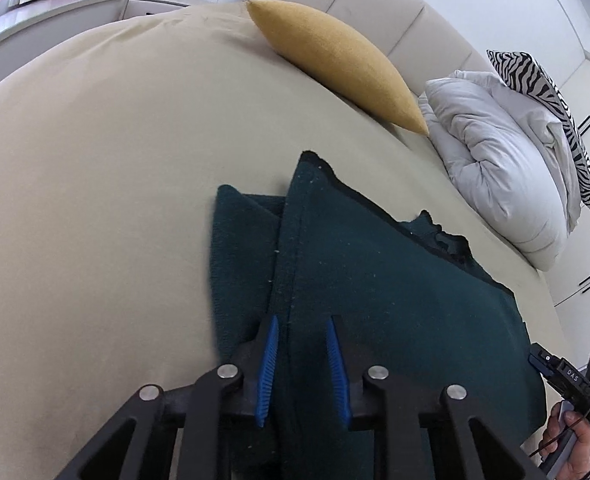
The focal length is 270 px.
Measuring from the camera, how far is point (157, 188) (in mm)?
142

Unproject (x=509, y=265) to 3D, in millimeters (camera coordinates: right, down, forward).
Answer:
(480, 49, 448)

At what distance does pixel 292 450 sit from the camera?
0.087 metres

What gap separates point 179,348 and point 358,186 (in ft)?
0.726

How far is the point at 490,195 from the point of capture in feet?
1.504

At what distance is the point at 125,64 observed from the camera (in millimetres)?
203

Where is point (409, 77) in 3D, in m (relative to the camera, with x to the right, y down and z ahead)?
(0.693, -1.006, 1.297)

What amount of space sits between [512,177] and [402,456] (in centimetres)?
59.4

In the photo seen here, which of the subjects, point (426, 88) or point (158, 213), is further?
point (426, 88)

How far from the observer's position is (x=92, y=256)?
0.334 ft

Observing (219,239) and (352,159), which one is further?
(352,159)

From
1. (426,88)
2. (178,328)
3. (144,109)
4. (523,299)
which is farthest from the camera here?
(426,88)

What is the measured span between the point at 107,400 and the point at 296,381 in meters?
0.086

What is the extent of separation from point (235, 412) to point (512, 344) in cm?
35.6

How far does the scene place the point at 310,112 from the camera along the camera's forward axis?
31.4cm

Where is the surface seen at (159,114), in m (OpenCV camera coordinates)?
(-0.111, -0.105, 0.181)

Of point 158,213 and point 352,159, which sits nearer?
point 158,213

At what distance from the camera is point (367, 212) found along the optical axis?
0.205 m

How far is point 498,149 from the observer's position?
16.88 inches

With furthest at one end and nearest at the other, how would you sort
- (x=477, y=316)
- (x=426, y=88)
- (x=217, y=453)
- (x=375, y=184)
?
1. (x=426, y=88)
2. (x=375, y=184)
3. (x=477, y=316)
4. (x=217, y=453)

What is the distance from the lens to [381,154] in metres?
0.359

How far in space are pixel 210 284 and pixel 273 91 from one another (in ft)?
0.926

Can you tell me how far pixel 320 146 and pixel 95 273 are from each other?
0.786ft
